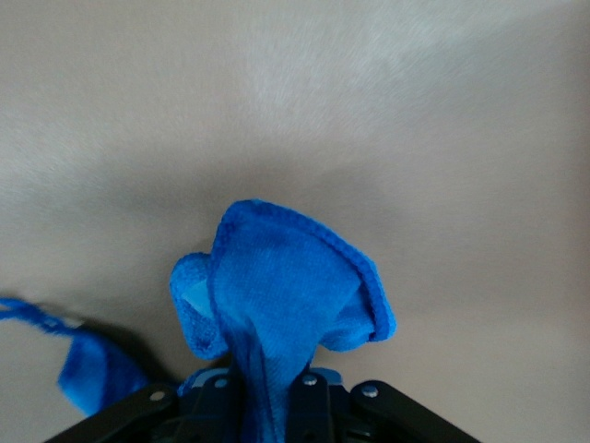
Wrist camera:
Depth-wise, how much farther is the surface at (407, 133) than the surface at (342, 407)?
0.048m.

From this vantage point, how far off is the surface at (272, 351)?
0.120m.

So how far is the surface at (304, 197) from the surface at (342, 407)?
0.088m.

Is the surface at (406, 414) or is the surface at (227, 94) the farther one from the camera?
The surface at (227, 94).

